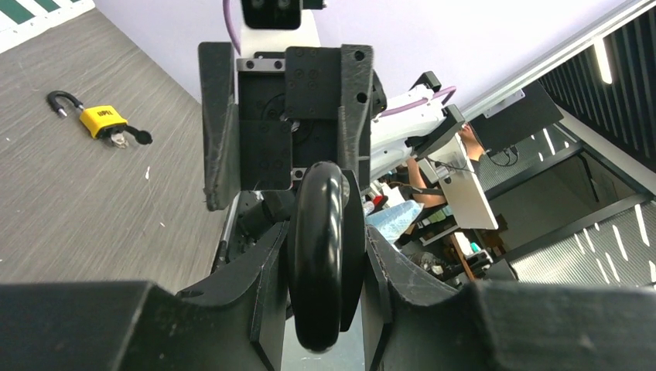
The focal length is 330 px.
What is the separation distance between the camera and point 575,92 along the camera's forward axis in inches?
165.42

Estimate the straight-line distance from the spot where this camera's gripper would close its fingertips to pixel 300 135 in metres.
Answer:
0.112

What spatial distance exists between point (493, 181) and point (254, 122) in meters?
5.349

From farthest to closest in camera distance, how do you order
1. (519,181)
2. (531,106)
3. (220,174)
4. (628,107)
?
1. (519,181)
2. (628,107)
3. (531,106)
4. (220,174)

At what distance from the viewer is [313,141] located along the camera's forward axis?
24.6cm

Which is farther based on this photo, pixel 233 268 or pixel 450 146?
pixel 450 146

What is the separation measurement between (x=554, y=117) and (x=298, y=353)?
35.14 inches

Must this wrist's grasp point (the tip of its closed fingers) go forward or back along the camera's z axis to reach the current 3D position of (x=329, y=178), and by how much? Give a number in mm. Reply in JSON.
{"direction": "back", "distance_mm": 42}

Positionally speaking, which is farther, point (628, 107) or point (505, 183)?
point (505, 183)

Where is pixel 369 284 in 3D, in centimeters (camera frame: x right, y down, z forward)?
(1.1, 2.5, 8.7)

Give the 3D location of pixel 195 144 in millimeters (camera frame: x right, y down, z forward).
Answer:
(-259, -81, 651)

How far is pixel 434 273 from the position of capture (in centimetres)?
344.6

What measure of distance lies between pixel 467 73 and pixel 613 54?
11.822 ft

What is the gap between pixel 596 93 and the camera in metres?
3.789

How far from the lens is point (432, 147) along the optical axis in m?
0.537

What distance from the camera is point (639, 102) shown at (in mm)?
3213

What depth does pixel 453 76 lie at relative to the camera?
2.626ft

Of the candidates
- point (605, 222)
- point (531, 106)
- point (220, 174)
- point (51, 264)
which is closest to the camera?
point (220, 174)

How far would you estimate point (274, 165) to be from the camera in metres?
0.237

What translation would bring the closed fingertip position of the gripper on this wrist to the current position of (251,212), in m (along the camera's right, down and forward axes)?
(-0.138, 0.030, 0.463)

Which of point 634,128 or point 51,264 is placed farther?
point 634,128

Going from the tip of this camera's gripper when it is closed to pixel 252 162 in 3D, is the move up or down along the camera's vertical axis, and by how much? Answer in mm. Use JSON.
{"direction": "up", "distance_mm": 35}

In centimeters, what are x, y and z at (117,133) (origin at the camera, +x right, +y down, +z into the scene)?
(-30.8, -7.7, 48.4)

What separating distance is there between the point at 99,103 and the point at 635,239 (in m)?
4.661

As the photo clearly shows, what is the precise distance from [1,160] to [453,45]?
0.807 metres

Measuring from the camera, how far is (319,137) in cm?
24.6

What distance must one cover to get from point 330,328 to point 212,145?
0.116 metres
